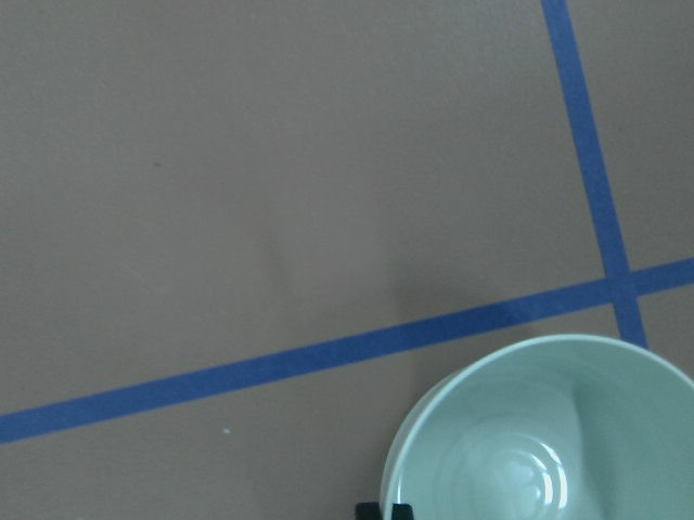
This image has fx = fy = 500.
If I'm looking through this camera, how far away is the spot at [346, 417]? 190 millimetres
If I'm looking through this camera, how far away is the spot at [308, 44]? 197 millimetres
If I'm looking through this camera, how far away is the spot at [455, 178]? 198 millimetres
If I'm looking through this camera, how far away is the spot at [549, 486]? 197 millimetres
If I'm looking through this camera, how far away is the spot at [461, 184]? 198 millimetres
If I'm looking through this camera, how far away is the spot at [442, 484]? 192 millimetres
